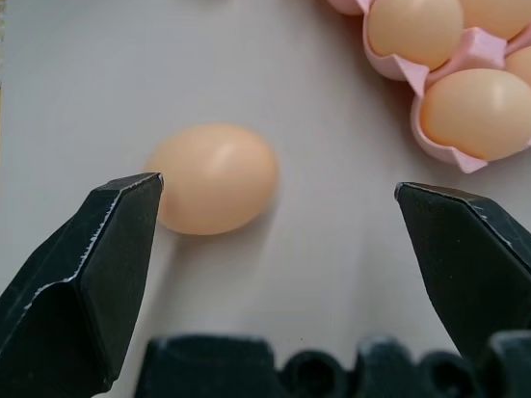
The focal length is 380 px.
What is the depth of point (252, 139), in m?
0.130
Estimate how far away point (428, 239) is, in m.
0.088
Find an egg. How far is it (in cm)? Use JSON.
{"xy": [481, 113], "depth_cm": 14.7}
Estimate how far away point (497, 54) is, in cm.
17.0
